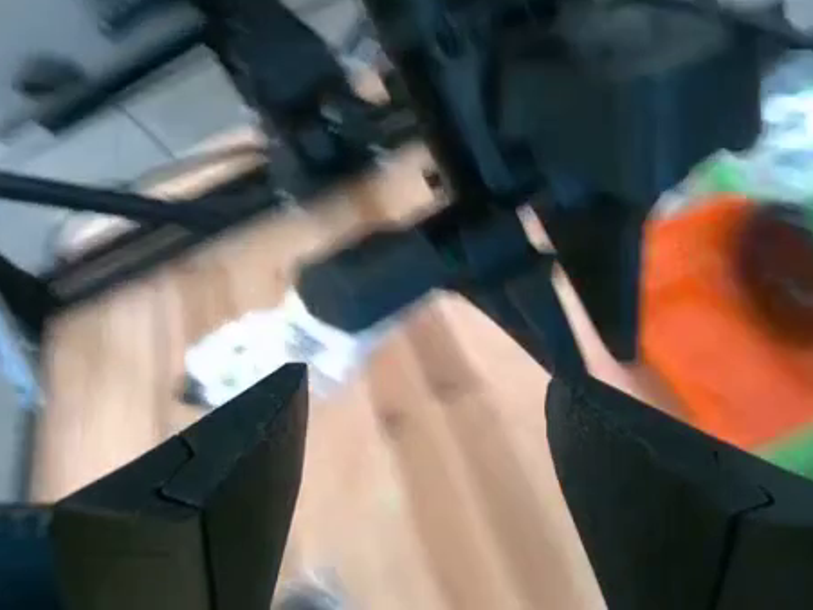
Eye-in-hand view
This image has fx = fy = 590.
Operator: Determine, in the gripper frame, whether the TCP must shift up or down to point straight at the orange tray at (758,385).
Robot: down
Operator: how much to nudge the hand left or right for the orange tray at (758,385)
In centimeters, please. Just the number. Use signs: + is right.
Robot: +23.7
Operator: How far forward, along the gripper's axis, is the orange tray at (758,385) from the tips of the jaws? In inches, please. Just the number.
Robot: 9.1
